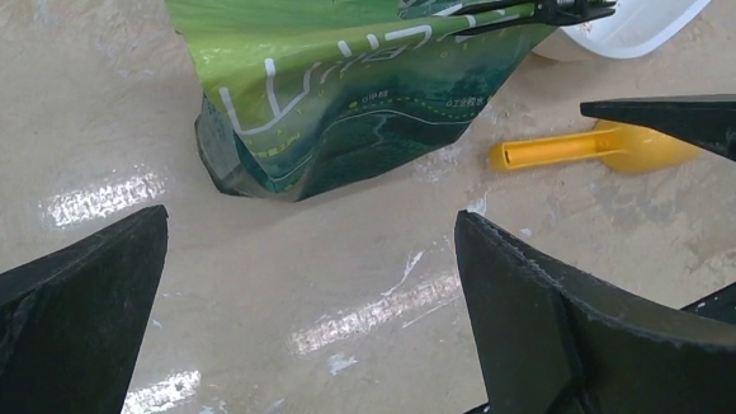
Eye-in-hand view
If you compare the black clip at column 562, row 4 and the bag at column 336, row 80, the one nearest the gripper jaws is the bag.
